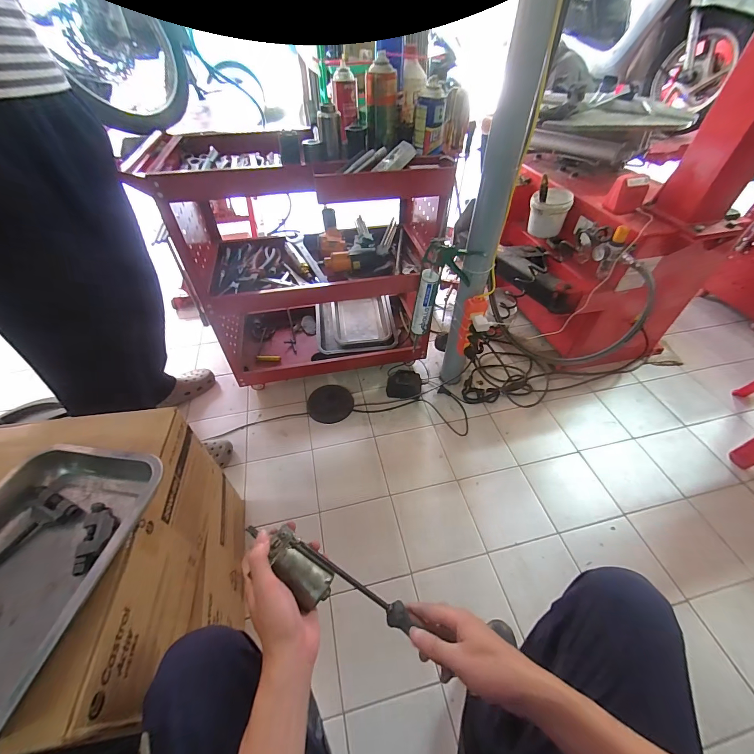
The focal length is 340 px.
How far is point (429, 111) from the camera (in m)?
0.694
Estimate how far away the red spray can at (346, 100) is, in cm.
86.3
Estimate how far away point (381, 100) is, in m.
0.668
